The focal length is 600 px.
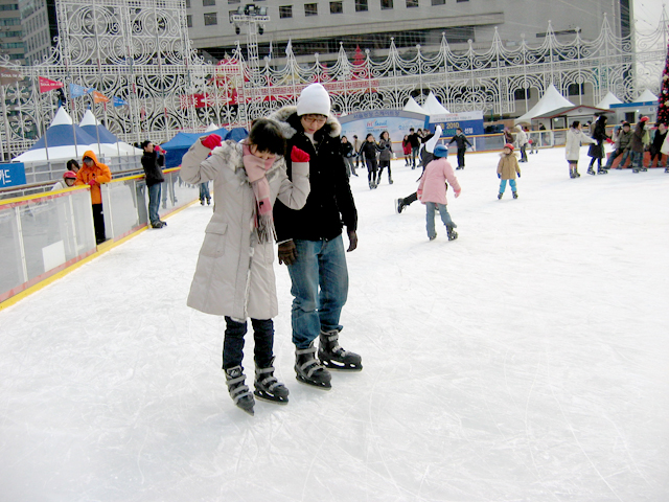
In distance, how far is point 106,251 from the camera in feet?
24.5

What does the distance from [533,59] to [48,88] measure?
2378cm

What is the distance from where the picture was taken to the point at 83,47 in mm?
24828

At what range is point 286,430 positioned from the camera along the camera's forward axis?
235 centimetres

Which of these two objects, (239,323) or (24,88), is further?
(24,88)

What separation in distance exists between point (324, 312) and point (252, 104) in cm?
2560

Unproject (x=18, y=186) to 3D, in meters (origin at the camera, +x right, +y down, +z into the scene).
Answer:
(-4.26, -0.87, 8.07)

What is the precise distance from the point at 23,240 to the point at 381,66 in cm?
2656

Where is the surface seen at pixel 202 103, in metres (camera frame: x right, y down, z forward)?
(-5.45, -6.10, 24.72)

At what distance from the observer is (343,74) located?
88.4 ft

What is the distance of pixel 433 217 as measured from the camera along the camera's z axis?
6.62 m

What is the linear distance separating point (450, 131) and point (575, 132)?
11709 mm

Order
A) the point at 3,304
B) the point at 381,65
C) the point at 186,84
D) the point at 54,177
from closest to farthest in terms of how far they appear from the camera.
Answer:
1. the point at 3,304
2. the point at 54,177
3. the point at 186,84
4. the point at 381,65

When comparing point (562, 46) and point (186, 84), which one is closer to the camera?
point (186, 84)

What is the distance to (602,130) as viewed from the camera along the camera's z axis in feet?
39.0

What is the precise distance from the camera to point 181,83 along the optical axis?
26734mm

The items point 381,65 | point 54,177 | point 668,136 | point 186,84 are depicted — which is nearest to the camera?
point 668,136

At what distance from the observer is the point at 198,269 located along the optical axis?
7.75 feet

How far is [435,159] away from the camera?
6.73 metres

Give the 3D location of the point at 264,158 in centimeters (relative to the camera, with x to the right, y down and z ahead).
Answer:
(-27, -36, 231)

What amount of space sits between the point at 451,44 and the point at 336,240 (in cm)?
4395

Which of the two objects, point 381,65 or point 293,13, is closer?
point 381,65

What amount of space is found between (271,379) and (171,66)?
2522 centimetres
